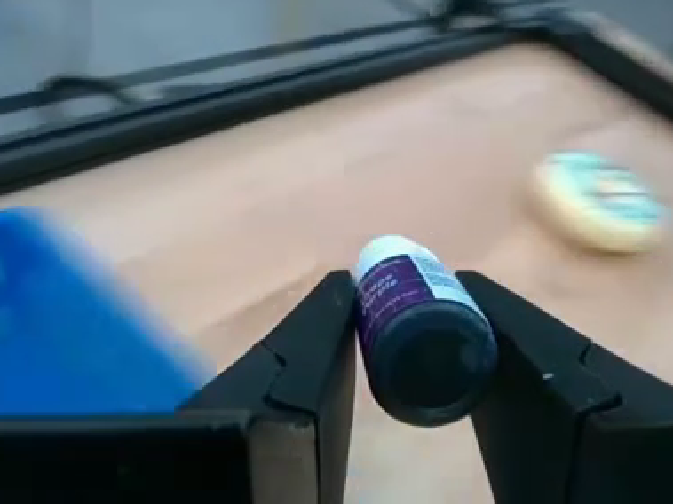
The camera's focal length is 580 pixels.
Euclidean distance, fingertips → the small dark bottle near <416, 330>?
Close to 3.2 centimetres.
